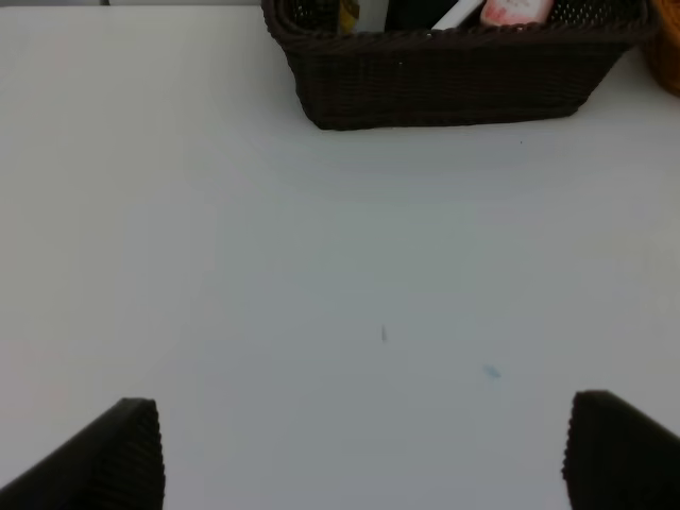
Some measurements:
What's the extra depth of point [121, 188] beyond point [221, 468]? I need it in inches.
by 4.7 inches
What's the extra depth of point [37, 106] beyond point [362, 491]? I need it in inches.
by 6.8 inches
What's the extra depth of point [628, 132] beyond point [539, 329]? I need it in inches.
by 4.7 inches
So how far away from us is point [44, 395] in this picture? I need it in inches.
I'd estimate 14.8 inches.
